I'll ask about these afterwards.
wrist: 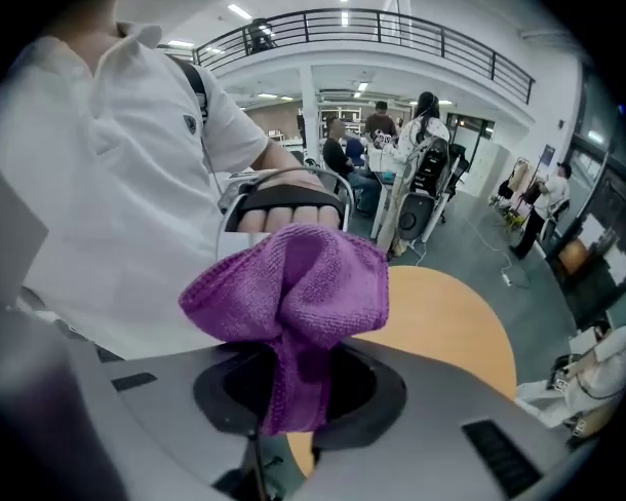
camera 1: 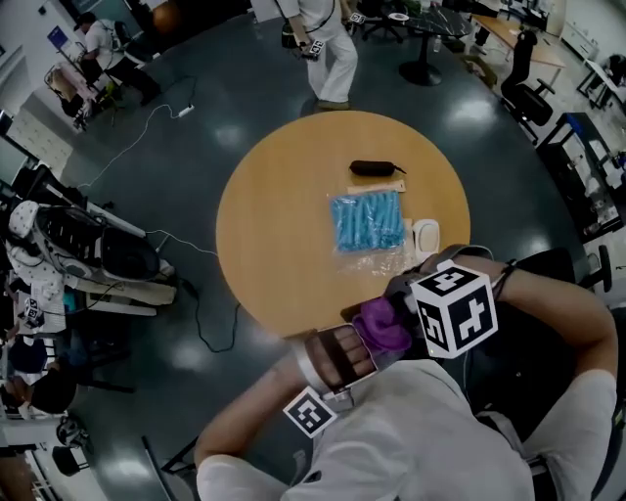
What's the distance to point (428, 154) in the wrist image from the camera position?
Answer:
90.8 cm.
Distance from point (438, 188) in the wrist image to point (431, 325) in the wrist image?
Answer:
112.2 cm.
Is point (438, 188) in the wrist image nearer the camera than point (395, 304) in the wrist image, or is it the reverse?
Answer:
Point (395, 304) in the wrist image.
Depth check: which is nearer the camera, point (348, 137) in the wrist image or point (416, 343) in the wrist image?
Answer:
Point (416, 343) in the wrist image.
